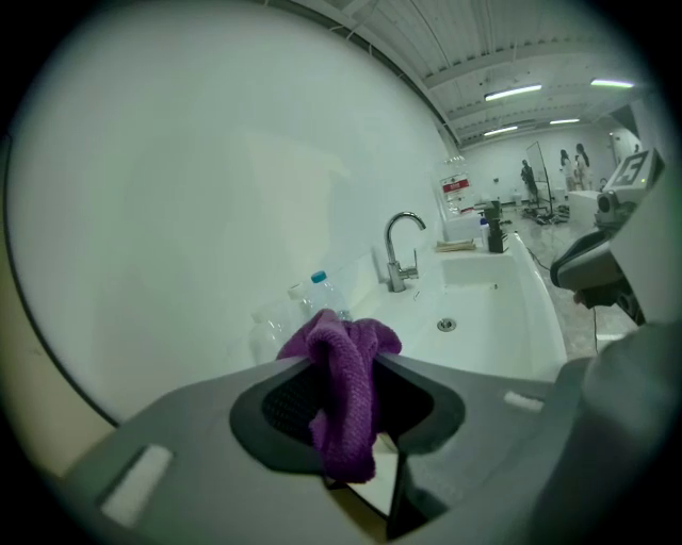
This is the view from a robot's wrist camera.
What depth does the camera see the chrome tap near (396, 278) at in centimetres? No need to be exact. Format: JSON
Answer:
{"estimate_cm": 55}
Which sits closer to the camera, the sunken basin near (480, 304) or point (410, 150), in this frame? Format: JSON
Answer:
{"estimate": "sunken basin near (480, 304)"}
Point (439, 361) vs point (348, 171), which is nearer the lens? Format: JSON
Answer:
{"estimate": "point (439, 361)"}
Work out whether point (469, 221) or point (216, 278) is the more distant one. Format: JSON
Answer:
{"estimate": "point (469, 221)"}
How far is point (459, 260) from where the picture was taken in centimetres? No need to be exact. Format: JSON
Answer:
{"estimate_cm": 64}
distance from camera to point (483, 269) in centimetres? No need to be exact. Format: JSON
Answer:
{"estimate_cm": 57}
